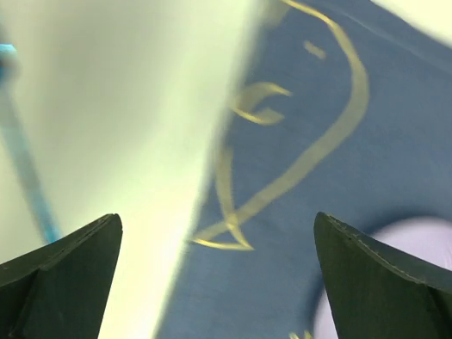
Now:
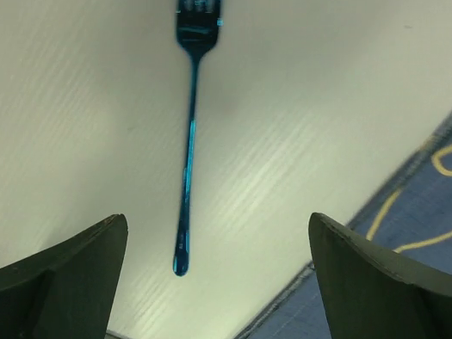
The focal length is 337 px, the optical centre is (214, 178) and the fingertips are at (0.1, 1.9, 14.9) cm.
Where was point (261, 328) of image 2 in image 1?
[172, 316]
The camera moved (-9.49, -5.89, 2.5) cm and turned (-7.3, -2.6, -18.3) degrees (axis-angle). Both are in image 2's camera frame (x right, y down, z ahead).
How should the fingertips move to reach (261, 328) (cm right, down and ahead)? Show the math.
Same point in image 1: (172, 316)
Lens distortion: small
Without the rotation = (172, 316) rotated by (7.3, 2.6, 18.3) degrees = (156, 251)
Parallax in x = 156 - 261 = -105 px
Pixels from centre = 156 - 214 = -58 px
Depth = (focal length * move right - pixels from centre * move ahead) / parallax = (337 * (-9.49) - (-58) * 2.5) / (-105) = (-3198.13 - (-145)) / (-105) = -3053.13 / (-105) = 29.1 cm
Right of the camera = (x - centre x) * depth / focal length = (261 - 214) * 29.1 / 337 = 4.1 cm
Down from the camera = (y - centre y) * depth / focal length = (328 - 178) * 29.1 / 337 = 13.0 cm
Offset = (right, down, depth) - fingertips = (4.1, 13.0, 29.1) - (0.1, 1.9, 14.9) = (4.0, 11.1, 14.2) cm
Is that point where the fingertips would close? no
